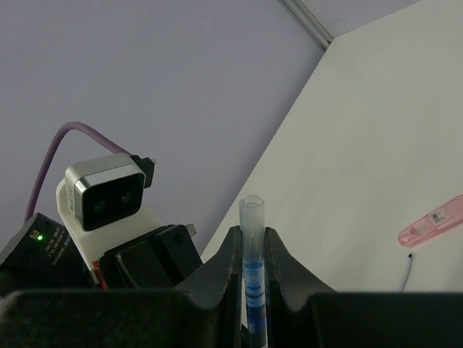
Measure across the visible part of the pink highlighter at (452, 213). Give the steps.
True size ≈ 2.5 cm
Opposite edges: (447, 203), (458, 224)
Apparent size = √((458 − 447)² + (224 − 203)²) = 24 px
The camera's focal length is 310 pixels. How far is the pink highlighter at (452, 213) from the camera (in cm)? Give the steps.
Distance from the camera = focal length × true size ÷ apparent size = 310 × 2.5 ÷ 24 = 32.3 cm
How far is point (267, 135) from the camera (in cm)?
81.9
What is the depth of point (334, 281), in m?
0.415
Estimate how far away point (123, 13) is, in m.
0.625
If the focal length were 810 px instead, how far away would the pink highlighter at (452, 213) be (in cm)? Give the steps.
Distance from the camera = focal length × true size ÷ apparent size = 810 × 2.5 ÷ 24 = 84.4 cm
